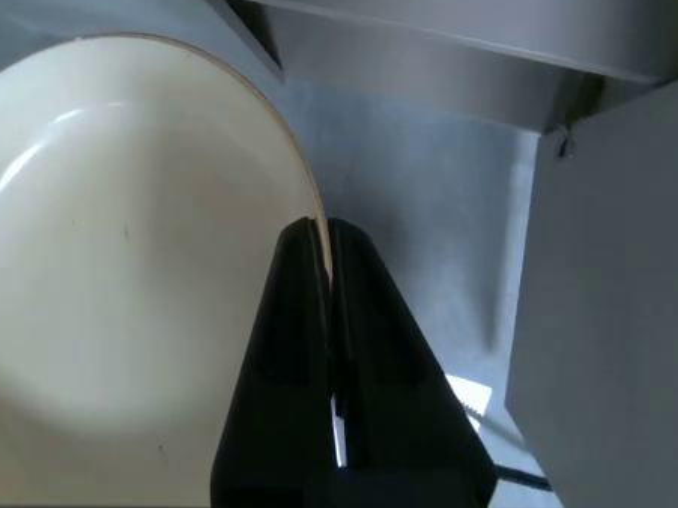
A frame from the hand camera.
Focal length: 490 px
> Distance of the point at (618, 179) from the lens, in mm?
approximately 451 millimetres
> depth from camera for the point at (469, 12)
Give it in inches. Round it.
approximately 17 inches
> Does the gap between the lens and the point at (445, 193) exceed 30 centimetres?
yes
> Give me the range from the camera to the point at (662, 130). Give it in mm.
approximately 396 millimetres
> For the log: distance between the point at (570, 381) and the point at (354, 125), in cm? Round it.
approximately 50 centimetres
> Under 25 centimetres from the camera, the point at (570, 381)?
no
